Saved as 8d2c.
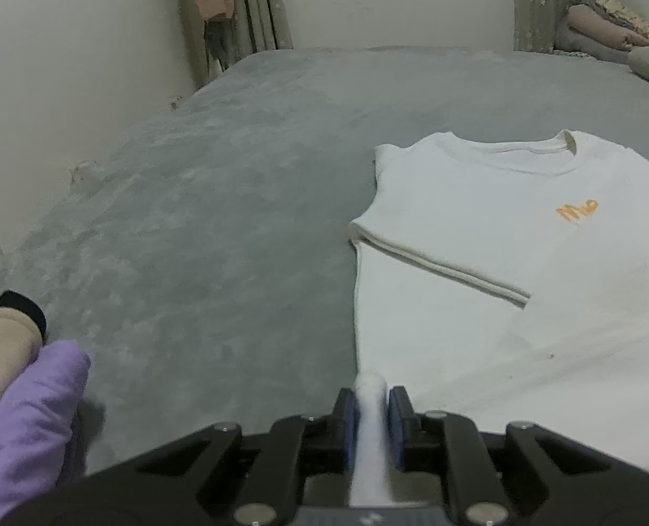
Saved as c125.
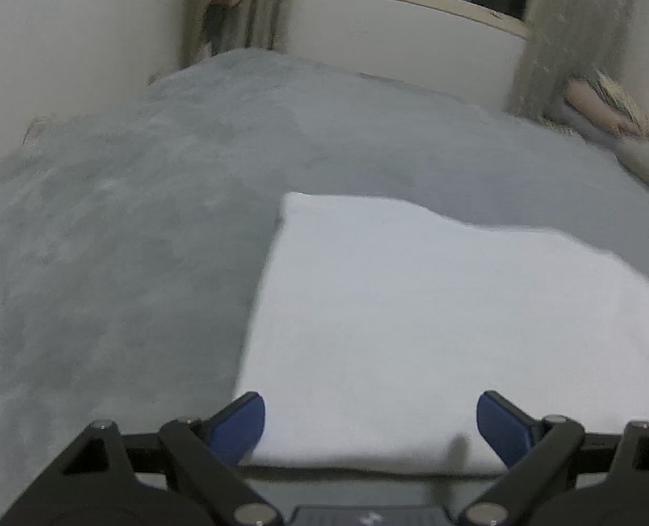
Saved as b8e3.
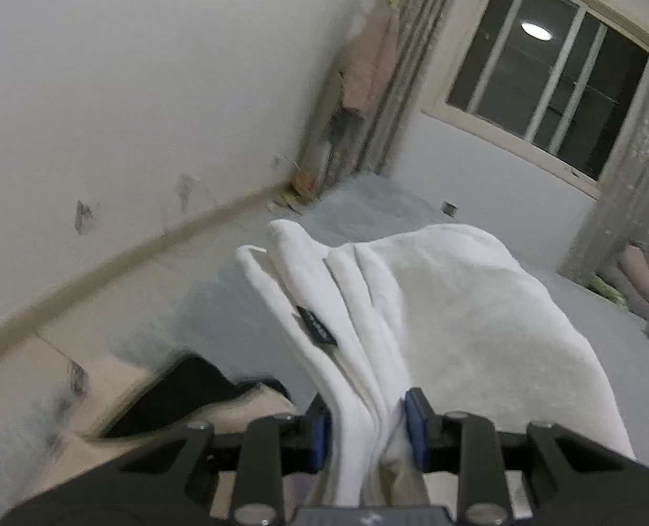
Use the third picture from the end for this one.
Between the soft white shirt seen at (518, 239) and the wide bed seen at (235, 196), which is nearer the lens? The soft white shirt
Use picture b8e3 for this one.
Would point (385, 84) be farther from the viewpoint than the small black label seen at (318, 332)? Yes
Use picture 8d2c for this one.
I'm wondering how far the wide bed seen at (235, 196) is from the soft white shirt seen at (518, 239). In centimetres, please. About 24.3cm
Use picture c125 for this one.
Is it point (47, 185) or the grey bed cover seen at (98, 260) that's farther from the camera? Point (47, 185)
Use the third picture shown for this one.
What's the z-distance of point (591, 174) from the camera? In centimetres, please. About 240.3cm
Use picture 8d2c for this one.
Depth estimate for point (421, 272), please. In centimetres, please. About 22.8cm
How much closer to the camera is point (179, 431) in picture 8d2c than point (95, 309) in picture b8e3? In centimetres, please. 93.5cm
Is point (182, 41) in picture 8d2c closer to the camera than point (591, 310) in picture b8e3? No
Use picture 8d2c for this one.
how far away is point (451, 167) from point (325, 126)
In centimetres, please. About 22.0cm
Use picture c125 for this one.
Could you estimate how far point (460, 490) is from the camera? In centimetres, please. About 14.1cm
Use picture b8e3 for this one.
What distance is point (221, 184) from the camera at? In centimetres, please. About 180.0cm
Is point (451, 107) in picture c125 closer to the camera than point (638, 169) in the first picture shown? No
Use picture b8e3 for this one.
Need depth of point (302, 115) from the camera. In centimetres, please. About 236.5cm
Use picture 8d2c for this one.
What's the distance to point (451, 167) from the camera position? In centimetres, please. About 32.6cm
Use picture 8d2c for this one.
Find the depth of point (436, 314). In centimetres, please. About 19.9cm
